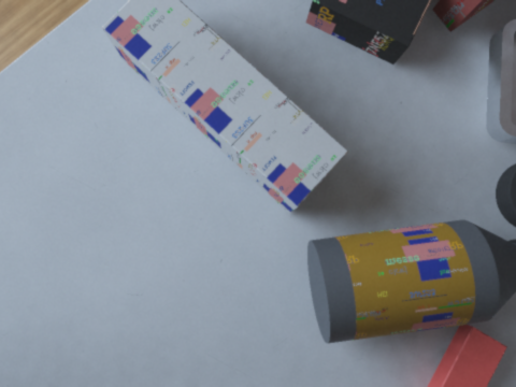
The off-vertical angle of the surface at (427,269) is 77 degrees.
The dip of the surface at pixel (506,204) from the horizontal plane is 90 degrees.
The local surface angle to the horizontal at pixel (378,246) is 47 degrees.
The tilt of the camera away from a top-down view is 7 degrees.
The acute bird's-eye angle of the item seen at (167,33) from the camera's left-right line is 43 degrees.
